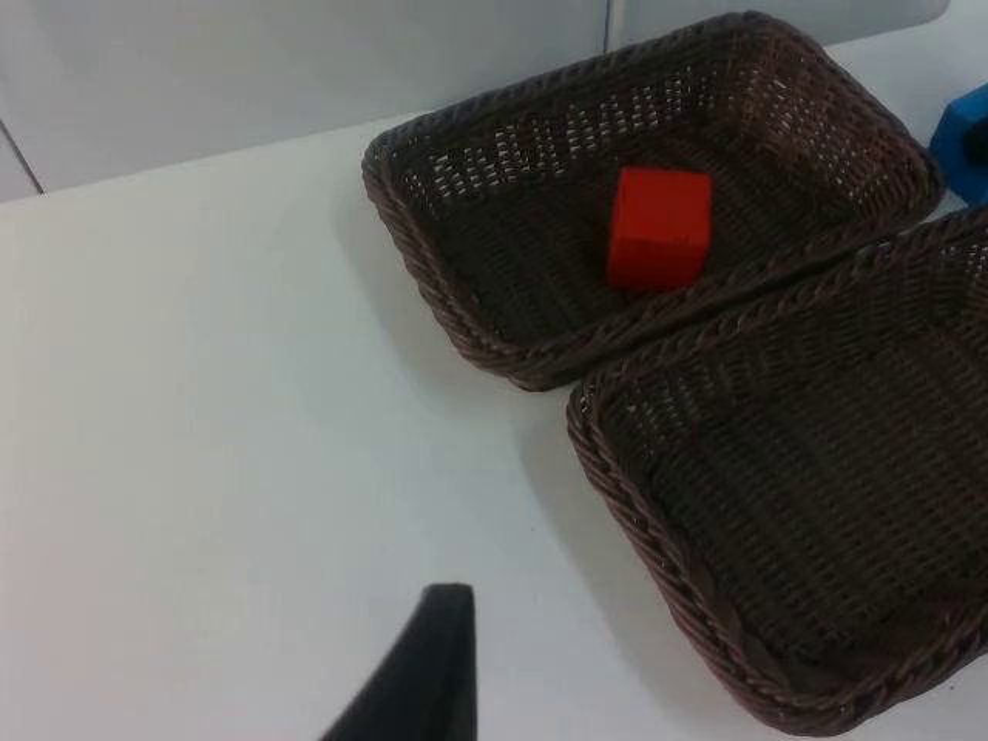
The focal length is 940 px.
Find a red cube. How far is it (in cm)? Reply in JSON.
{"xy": [663, 227], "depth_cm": 51.0}
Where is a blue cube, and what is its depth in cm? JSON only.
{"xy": [965, 142], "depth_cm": 57.8}
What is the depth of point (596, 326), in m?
0.47
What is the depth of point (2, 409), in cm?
53.8
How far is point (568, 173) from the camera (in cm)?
60.6
